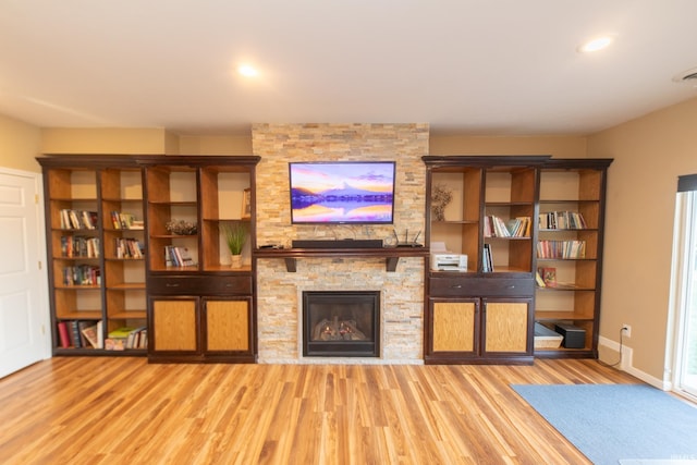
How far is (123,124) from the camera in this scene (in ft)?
10.5

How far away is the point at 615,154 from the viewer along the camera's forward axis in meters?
3.15

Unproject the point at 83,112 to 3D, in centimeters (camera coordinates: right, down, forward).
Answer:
(-263, -119, 284)

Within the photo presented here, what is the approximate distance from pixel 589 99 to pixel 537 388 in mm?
2658

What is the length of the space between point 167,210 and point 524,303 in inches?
168

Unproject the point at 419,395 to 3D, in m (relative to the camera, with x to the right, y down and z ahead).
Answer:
(0.64, 1.47, 2.57)

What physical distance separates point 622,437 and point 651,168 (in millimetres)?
2425

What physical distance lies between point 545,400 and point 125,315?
4458 millimetres

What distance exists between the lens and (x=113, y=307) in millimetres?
3391

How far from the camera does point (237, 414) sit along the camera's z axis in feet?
7.55

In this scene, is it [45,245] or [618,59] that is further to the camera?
[45,245]

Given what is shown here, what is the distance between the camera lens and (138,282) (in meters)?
3.54

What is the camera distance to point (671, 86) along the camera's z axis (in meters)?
2.22

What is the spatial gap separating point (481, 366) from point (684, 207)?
235 centimetres

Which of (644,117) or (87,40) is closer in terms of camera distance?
(87,40)

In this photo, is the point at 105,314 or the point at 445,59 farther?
the point at 105,314

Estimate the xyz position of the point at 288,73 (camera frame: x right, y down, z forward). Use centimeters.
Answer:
(-44, -115, 207)

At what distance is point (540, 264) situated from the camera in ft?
11.8

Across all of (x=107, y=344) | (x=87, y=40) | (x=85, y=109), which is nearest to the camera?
(x=87, y=40)

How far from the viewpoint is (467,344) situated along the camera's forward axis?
3135 mm

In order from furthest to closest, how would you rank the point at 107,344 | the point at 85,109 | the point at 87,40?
the point at 107,344, the point at 85,109, the point at 87,40

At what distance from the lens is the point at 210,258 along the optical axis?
3320 millimetres

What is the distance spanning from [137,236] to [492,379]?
4.36 metres
